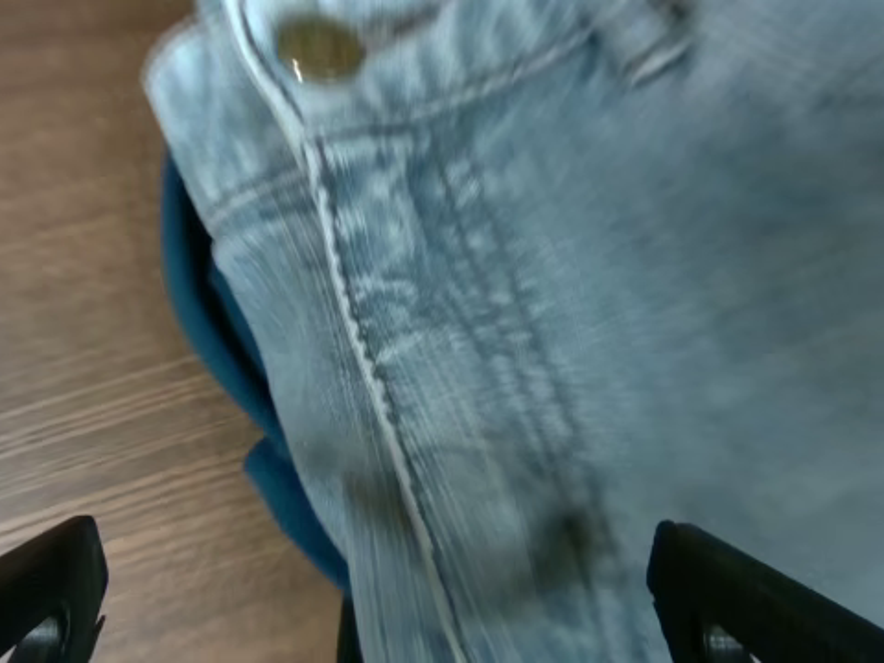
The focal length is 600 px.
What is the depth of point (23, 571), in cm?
7.3
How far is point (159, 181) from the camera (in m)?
0.17
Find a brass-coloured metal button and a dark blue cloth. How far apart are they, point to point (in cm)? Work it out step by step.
Brass-coloured metal button: pixel (319, 46), depth ≈ 11.5 cm
Dark blue cloth: pixel (209, 315), depth ≈ 14.6 cm
Offset in the image plane ≈ 6.0 cm
Depth offset = 14.6 - 11.5 = 3.1 cm
Distance = √(offset in the image plane² + depth offset²) = √(6.0² + 3.1²) = 6.8 cm
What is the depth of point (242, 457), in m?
0.16
